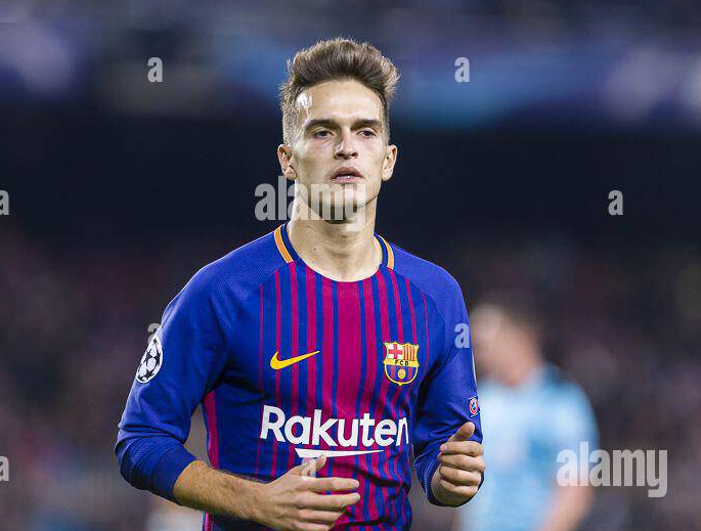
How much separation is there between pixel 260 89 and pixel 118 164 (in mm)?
1724

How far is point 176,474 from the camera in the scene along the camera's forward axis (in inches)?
123

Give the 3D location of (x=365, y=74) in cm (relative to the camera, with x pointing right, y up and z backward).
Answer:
(4, 52, -344)

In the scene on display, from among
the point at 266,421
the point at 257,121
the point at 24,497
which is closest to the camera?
the point at 266,421

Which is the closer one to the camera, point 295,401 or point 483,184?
point 295,401

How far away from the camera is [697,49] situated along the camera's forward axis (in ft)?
41.2

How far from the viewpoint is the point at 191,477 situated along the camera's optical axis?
3.10 metres

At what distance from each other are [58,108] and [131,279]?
6.75 ft

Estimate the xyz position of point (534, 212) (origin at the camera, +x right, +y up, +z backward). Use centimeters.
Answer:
(196, 57, -1348)

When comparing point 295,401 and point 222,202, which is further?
point 222,202

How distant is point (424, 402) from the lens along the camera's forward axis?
3.57 meters

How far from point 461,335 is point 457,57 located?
340 inches

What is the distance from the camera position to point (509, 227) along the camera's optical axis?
1352 centimetres

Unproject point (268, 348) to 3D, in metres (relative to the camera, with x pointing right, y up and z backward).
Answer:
(-0.21, -0.22, -3.30)

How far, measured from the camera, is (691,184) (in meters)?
13.9

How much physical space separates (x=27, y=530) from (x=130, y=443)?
7114mm

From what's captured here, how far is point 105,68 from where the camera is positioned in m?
11.3

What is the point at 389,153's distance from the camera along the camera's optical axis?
3512 millimetres

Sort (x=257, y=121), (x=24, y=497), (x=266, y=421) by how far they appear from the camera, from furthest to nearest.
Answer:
(x=257, y=121)
(x=24, y=497)
(x=266, y=421)

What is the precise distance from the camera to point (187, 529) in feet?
30.3

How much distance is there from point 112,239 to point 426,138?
340 centimetres

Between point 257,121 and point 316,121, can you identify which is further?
point 257,121

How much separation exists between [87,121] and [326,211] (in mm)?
8900
